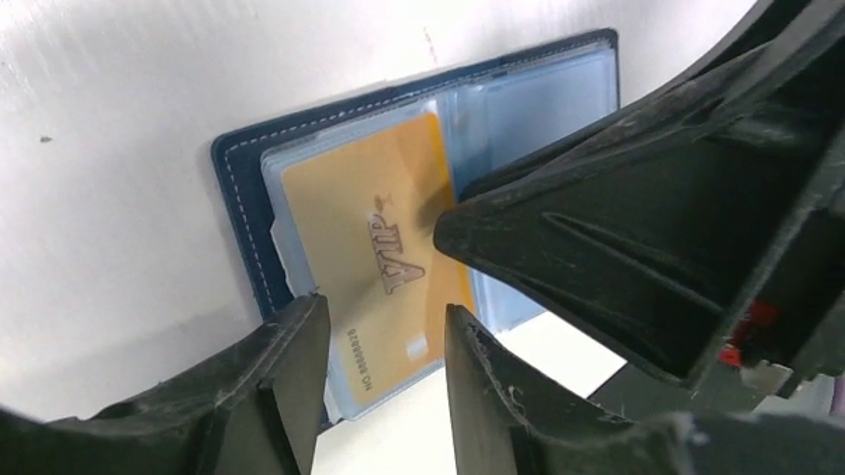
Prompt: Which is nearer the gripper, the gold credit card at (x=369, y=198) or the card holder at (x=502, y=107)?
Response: The gold credit card

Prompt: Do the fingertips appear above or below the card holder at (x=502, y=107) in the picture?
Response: Below

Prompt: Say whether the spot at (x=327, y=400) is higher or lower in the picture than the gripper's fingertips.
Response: Lower

